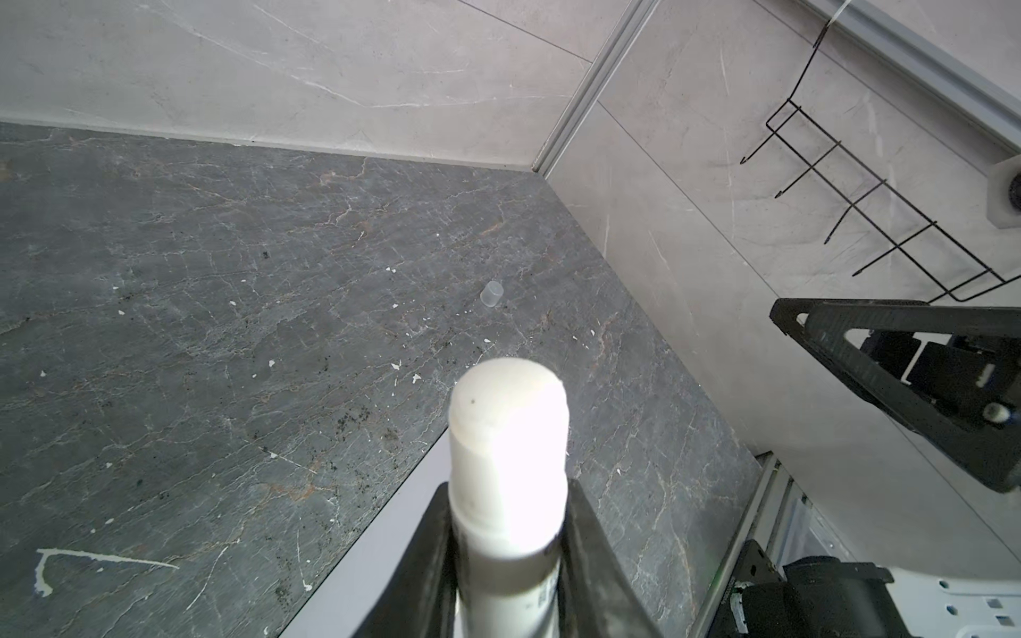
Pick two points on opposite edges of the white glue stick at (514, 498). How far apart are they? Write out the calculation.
Physical size ≈ 2.3 cm
Endpoints: (449, 498), (566, 498)
Size in the image = 566 - 449 = 117 px
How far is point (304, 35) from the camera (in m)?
0.429
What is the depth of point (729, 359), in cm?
67.2
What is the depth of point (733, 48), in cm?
58.9
